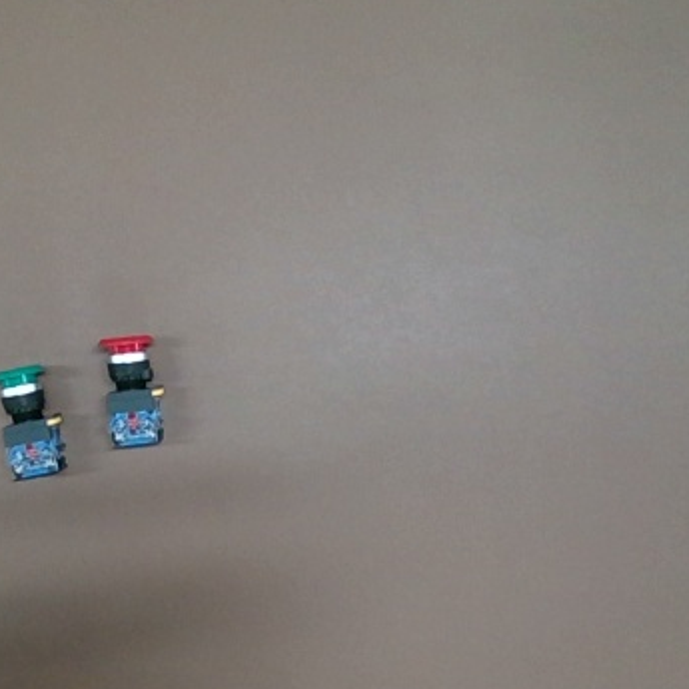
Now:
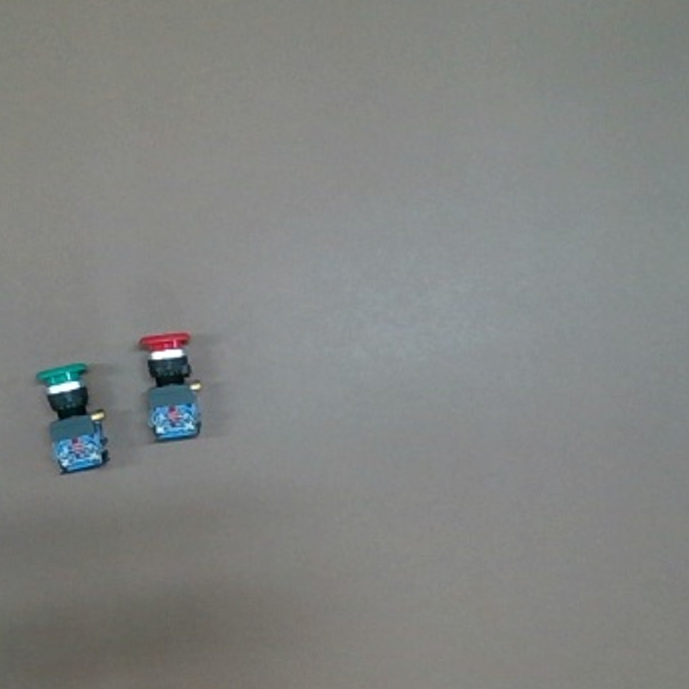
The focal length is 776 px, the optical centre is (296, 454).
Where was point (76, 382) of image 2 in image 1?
[33, 385]
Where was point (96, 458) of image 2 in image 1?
[52, 465]
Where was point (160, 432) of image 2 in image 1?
[119, 439]
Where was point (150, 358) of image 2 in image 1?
[110, 361]
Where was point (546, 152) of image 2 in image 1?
[532, 153]
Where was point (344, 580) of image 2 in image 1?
[311, 596]
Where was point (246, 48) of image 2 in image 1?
[218, 35]
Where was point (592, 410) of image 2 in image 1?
[573, 425]
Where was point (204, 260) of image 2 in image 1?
[170, 258]
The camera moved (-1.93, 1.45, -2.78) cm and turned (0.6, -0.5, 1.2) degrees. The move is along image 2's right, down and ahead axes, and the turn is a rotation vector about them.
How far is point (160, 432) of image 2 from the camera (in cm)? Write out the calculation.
In image 1: (119, 439)
Lens distortion: small
With the camera's turn undone = (119, 439) rotated by (-0.6, 0.5, -1.2) degrees = (126, 451)
Parallax in x = 126 - 160 = -34 px
Pixels from centre = 126 - 296 = -170 px
Depth = (focal length * move right - pixels from centre * move ahead) / parallax = (776 * (-1.93) - (-170) * (-2.78)) / (-34) = (-1497.68 - 472.6) / (-34) = -1970.28 / (-34) = 57.9 cm
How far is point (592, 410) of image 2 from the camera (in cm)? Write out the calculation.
In image 1: (573, 425)
Lens distortion: small
With the camera's turn undone = (573, 425) rotated by (-0.6, 0.5, -1.2) degrees = (580, 427)
Parallax in y = 427 - 410 = 17 px
Pixels from centre = 427 - 454 = -27 px
Depth = (focal length * move down - pixels from centre * move ahead) / parallax = (776 * 1.45 - (-27) * (-2.78)) / 17 = (1125.2 - 75.06) / 17 = 1050.14 / 17 = 61.8 cm
